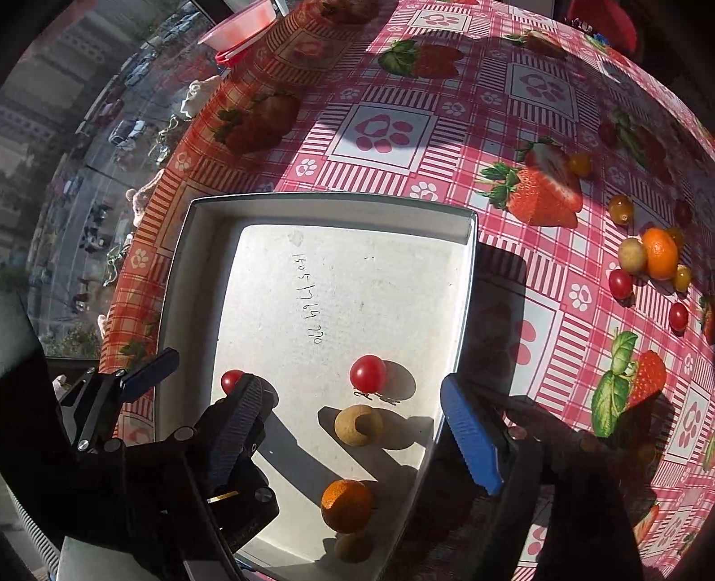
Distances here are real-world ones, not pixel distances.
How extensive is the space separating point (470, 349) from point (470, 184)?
112mm

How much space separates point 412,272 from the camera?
0.17m

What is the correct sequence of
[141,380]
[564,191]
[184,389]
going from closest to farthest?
[141,380]
[564,191]
[184,389]

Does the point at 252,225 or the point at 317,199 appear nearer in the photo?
the point at 317,199

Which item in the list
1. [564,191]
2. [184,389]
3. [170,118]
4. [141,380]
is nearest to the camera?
[141,380]

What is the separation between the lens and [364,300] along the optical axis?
173 millimetres

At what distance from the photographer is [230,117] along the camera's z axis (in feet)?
0.70

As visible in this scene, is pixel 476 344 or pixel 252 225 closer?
pixel 476 344

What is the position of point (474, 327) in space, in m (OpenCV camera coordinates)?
(0.072, 0.022, 0.158)

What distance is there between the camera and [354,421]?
0.14 m

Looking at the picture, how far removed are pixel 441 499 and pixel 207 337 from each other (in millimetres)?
217

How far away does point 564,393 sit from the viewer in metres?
0.13

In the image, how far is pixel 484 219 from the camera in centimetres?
16.7

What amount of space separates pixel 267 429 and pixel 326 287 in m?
0.11

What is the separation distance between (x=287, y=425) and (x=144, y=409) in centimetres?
17.9

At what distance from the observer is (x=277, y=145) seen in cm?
22.4

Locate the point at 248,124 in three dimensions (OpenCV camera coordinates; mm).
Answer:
(-106, -167, 223)

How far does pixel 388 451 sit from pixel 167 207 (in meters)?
0.26

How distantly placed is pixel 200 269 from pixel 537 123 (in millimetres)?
314

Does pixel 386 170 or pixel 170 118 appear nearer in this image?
pixel 386 170

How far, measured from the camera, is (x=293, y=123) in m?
0.23

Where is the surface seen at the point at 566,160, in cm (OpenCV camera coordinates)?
(16.6, -10.5, 15.4)

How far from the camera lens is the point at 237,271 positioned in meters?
0.20
